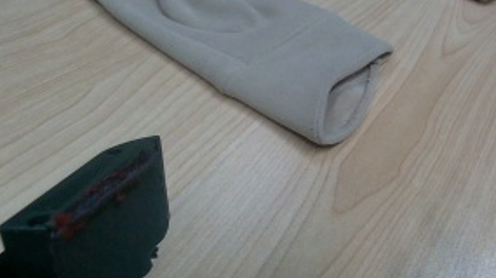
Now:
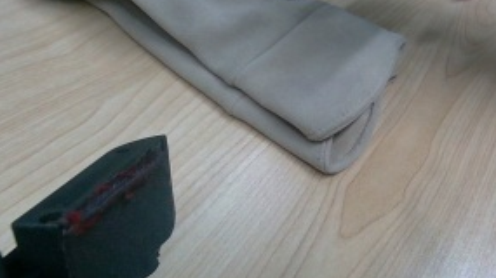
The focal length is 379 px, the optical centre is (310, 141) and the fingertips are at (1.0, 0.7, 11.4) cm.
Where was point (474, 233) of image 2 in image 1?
[471, 207]
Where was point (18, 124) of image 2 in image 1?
[8, 107]
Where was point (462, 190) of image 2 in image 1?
[459, 164]
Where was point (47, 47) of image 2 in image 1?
[39, 33]
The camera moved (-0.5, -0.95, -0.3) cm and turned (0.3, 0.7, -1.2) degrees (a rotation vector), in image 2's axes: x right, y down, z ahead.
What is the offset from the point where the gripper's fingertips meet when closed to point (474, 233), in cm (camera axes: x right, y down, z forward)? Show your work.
Match in image 1: (471, 207)
Lens distortion: small
Corrected for the turn = (471, 207) rotated by (-0.3, -0.7, 1.2) degrees = (464, 212)
Disparity in y = 212 − 233 = -21 px
Pixels from centre = 212 − 141 = 71 px
Depth = (focal length × move down − pixels from centre × move ahead) / disparity = (379 × (-0.95) − 71 × (-0.3)) / (-21) = (-360.05 − (-21.3)) / (-21) = -338.75 / (-21) = 16.1 cm
Right of the camera = (x − centre x) × depth / focal length = (474 − 310) × 16.1 / 379 = 7.0 cm
Down from the camera = (y − centre y) × depth / focal length = (233 − 141) × 16.1 / 379 = 3.9 cm
From the fingertips = (right, down, depth) − fingertips = (7.0, 3.9, 16.1) − (1.0, 0.7, 11.4) = (6.0, 3.2, 4.7) cm
Is that point where the fingertips would close? no
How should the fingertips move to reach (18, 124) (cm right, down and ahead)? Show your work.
Match in image 1: (8, 107)
Lens distortion: small
Corrected for the turn = (8, 107) rotated by (-0.3, -0.7, 1.2) degrees = (1, 102)
Disparity in y = 102 − 124 = -22 px
Pixels from centre = 102 − 141 = -39 px
Depth = (focal length × move down − pixels from centre × move ahead) / disparity = (379 × (-0.95) − (-39) × (-0.3)) / (-22) = (-360.05 − 11.7) / (-22) = -371.75 / (-22) = 16.9 cm
Right of the camera ≈ -13.2 cm
Down from the camera ≈ -0.8 cm
From the fingertips = (right, down, depth) − fingertips = (-13.2, -0.8, 16.9) − (1.0, 0.7, 11.4) = (-14.2, -1.5, 5.5) cm
Is that point where the fingertips would close? no
